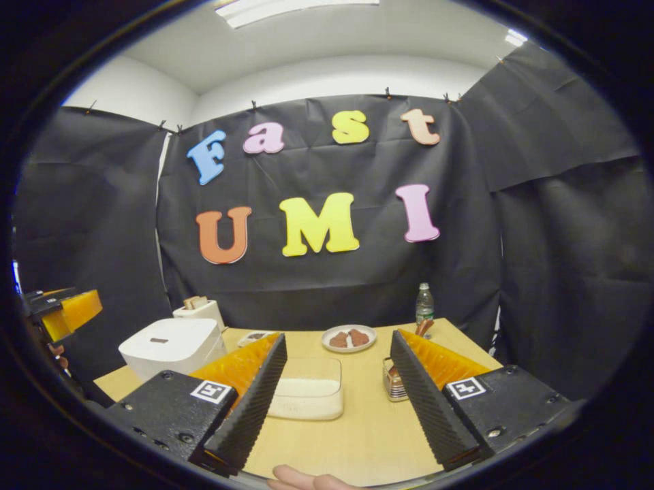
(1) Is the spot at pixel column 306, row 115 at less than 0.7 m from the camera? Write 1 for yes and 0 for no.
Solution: 0
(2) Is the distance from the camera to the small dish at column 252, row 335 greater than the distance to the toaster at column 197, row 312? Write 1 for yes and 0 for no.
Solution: 1
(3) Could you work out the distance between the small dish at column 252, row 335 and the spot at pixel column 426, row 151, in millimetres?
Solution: approx 1294 mm
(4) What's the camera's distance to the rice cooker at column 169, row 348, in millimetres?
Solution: Looks like 307 mm.
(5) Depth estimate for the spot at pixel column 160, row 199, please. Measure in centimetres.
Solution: Close to 96.9 cm.
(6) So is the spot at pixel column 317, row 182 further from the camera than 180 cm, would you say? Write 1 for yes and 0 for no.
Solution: 0
